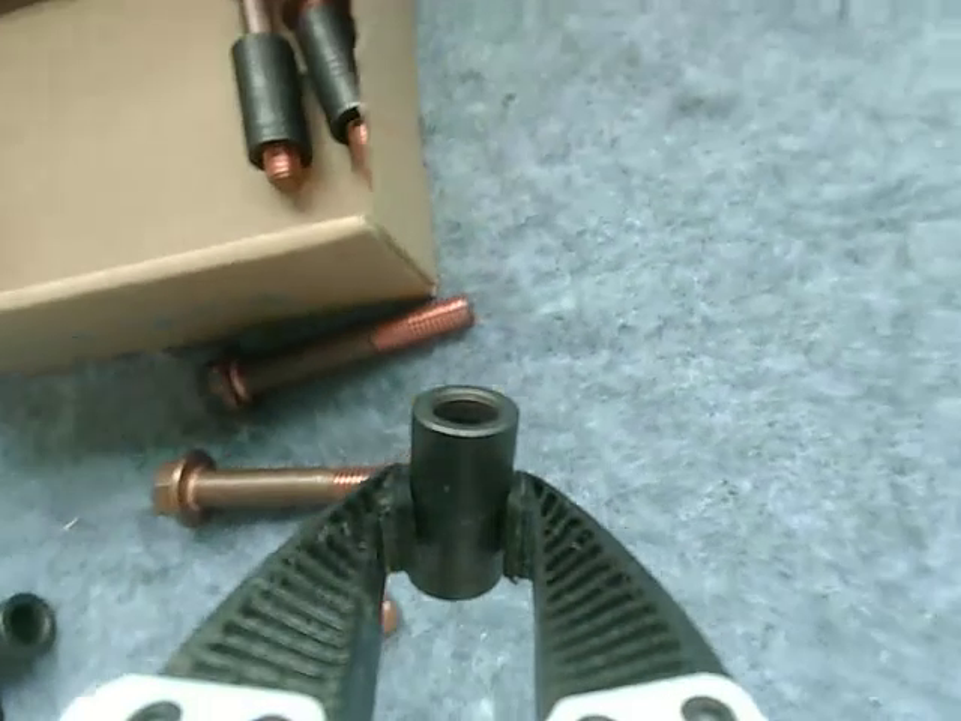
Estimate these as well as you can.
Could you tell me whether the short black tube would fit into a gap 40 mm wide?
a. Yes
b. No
a. Yes
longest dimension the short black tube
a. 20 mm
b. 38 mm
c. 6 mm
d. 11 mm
b. 38 mm
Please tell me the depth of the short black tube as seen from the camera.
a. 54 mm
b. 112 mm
b. 112 mm
